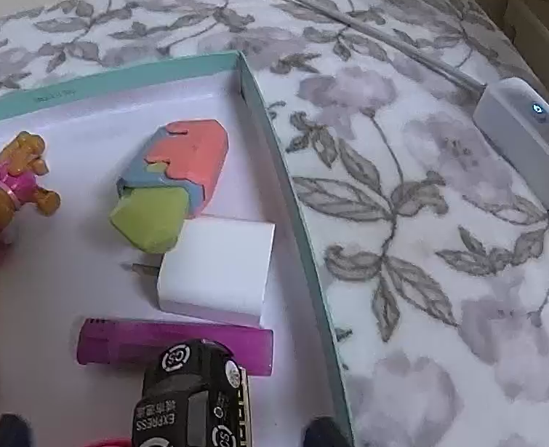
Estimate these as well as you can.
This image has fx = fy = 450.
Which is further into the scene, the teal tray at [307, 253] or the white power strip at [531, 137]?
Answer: The white power strip is farther.
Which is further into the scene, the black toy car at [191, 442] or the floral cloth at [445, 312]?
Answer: The floral cloth is farther.
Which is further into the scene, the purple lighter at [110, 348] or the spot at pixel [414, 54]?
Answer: The spot at pixel [414, 54] is farther.
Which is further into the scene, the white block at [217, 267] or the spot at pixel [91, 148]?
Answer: The spot at pixel [91, 148] is farther.
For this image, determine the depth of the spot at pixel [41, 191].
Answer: About 20.6 cm from the camera.
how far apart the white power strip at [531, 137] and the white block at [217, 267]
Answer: About 20.9 cm.
